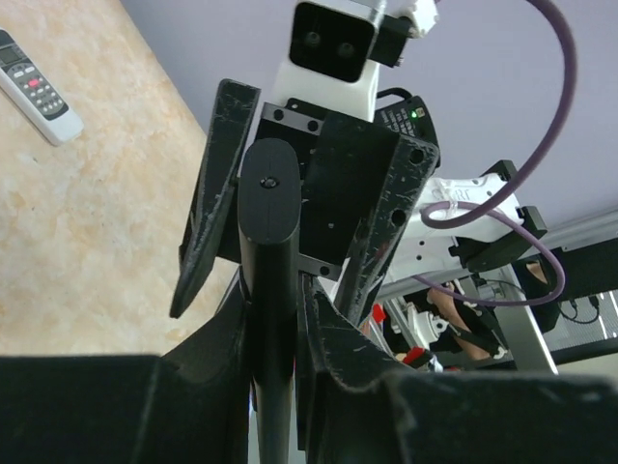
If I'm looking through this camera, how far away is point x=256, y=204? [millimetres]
99 millimetres
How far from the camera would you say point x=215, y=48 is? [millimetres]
763 millimetres
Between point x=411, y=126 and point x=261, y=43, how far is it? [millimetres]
547 millimetres
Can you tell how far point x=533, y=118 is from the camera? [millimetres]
756 millimetres
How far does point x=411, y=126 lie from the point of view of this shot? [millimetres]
299 millimetres
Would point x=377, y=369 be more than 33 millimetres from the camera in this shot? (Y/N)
Y
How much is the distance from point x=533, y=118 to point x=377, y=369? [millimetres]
807 millimetres
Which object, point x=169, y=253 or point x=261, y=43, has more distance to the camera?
Point x=261, y=43
